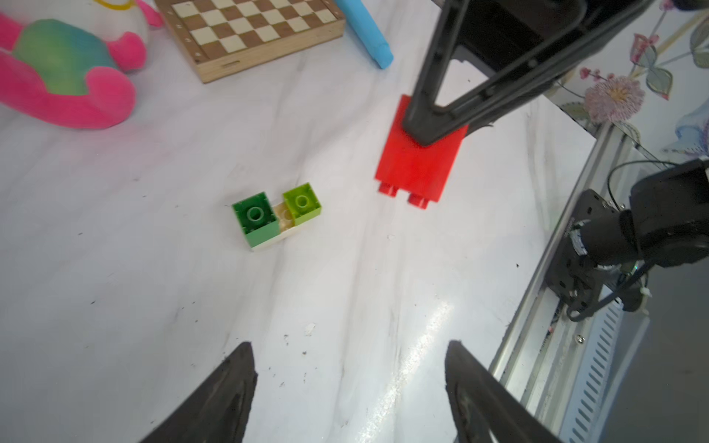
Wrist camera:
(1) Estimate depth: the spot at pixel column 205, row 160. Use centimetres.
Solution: about 29.5 centimetres
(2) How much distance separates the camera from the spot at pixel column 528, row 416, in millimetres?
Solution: about 62 millimetres
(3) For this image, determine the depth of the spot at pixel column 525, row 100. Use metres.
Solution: about 0.101 metres
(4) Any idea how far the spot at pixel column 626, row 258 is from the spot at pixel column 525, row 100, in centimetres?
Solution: about 35.3 centimetres
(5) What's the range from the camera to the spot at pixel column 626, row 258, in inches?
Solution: about 12.1 inches
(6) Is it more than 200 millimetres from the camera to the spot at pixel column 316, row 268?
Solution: yes
